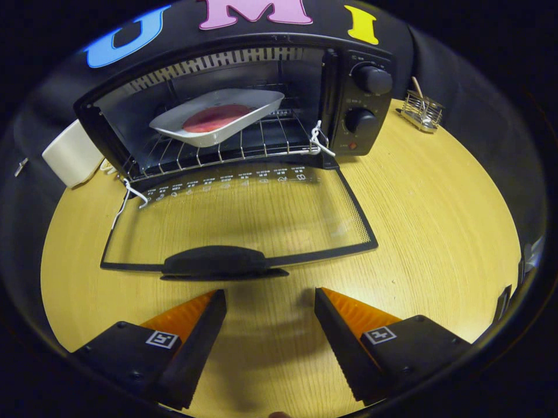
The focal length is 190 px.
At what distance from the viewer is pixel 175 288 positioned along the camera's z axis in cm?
15.8

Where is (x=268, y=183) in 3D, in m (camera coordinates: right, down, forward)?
(-0.012, -0.037, 0.232)

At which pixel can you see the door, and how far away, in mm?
(242, 218), 206 mm

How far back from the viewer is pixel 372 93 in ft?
0.46

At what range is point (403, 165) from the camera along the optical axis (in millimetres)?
255

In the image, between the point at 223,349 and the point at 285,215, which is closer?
the point at 223,349

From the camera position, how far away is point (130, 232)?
7.60 inches

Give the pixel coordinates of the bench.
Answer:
(435,232)

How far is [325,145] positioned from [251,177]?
0.334 ft

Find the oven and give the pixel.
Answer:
(265, 110)

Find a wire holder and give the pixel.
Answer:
(422, 111)

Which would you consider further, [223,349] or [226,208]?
[226,208]

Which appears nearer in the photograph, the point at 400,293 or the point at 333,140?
the point at 400,293

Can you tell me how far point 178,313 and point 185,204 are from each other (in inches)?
6.20

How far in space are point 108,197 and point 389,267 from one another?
0.42 metres

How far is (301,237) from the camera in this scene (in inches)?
7.45

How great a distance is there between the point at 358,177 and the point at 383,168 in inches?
2.11

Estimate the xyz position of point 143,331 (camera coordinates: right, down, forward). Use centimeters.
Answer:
(-6.8, 7.1, 5.6)

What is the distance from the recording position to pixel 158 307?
0.14 m

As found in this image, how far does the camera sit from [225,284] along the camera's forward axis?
6.48 inches

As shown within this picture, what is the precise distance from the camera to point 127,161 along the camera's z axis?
173mm
